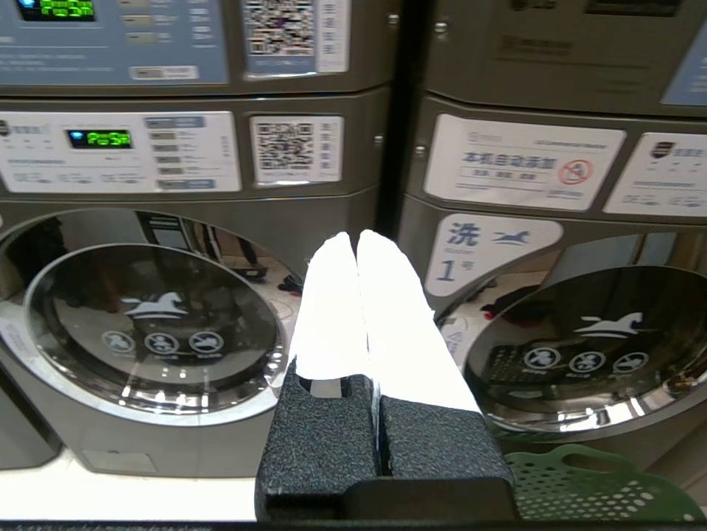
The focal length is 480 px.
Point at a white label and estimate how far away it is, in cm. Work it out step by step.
Location: (521, 164)
Edge pixels: (430, 155), (607, 171)
Size in pixels = √((607 − 430)² + (171 − 155)²) = 178 px
Real size ≈ 19.5 cm
Distance = focal length × real size ÷ size in pixels = 480 × 19.5 ÷ 178 = 52.6 cm
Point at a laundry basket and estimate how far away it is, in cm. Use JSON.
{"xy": [567, 491], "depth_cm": 97.7}
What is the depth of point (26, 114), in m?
0.511
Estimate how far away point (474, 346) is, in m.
0.772
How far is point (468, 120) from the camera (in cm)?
51.1
